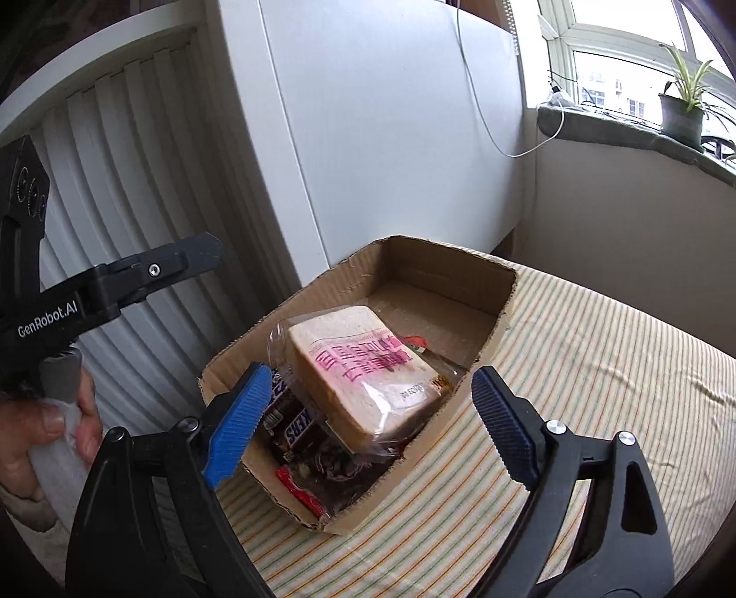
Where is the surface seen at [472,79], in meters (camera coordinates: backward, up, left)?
(-0.349, 0.347, -0.170)

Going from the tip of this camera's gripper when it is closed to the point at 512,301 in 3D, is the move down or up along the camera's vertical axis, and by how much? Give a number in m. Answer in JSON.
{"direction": "up", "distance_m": 0.027}

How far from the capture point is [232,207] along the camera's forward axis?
0.310 metres

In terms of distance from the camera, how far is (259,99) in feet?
0.565

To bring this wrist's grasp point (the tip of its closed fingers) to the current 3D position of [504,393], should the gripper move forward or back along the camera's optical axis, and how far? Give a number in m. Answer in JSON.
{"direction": "back", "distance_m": 0.047}

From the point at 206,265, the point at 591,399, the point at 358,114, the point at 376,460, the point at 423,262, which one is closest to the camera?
the point at 206,265

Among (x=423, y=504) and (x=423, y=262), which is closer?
(x=423, y=504)

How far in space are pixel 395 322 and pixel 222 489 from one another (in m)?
0.235

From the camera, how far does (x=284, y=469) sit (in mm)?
160

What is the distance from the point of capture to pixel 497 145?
18.36 inches

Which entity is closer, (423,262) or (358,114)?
(358,114)

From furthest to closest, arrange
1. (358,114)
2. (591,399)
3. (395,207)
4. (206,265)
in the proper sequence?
(395,207) → (358,114) → (591,399) → (206,265)

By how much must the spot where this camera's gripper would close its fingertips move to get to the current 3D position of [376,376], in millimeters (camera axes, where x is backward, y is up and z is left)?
(-38, -16, -4)

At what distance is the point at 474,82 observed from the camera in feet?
1.165

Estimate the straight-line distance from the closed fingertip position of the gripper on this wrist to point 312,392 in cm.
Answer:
7.0

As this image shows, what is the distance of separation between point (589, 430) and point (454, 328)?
16.6 cm

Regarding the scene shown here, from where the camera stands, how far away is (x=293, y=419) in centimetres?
19.8

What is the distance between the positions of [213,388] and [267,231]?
157 mm

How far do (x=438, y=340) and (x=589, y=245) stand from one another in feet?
1.962

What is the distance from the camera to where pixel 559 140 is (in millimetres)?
487

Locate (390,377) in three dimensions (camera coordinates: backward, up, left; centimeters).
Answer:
(-16.8, -5.4, -1.3)

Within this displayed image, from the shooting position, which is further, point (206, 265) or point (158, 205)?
point (158, 205)

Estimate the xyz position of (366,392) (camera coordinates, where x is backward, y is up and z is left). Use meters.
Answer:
(-0.158, -0.059, 0.002)

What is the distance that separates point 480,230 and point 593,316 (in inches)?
12.76

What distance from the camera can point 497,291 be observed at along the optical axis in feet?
0.825

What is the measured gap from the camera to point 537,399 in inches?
7.54

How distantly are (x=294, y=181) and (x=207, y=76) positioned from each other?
15.5 centimetres
